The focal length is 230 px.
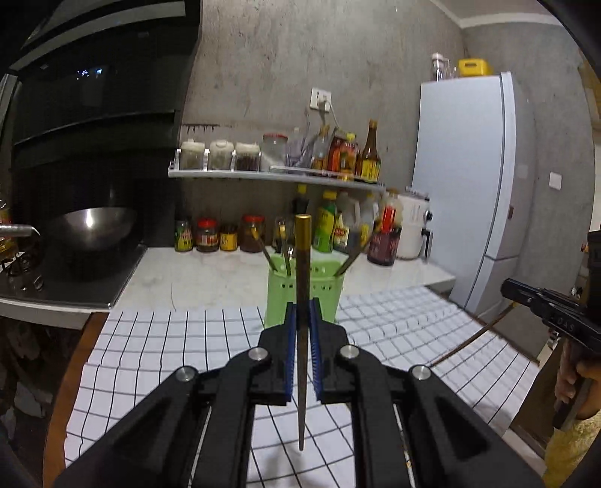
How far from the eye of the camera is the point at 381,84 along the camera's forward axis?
2.701 feet

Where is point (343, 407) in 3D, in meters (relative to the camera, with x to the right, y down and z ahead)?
(0.064, 0.226, 0.279)

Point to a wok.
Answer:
(92, 225)

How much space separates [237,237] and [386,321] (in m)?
0.59

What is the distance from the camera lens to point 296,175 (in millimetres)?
750

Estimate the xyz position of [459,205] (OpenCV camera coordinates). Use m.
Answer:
(0.682, -0.202, 0.808)

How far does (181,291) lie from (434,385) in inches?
22.88

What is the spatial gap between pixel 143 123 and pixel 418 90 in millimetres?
1273

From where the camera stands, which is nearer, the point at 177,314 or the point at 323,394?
the point at 323,394

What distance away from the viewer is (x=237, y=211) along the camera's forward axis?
83.2 cm

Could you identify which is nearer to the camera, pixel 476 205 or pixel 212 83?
pixel 212 83

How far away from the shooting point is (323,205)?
886 millimetres

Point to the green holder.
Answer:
[325,300]

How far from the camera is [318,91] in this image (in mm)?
760

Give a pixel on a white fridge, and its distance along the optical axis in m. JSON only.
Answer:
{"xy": [470, 180], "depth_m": 0.741}

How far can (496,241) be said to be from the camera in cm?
65.4

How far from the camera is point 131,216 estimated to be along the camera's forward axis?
57.9 cm

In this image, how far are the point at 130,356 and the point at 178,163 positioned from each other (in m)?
0.58

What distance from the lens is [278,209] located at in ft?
2.89

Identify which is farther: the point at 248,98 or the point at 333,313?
the point at 248,98
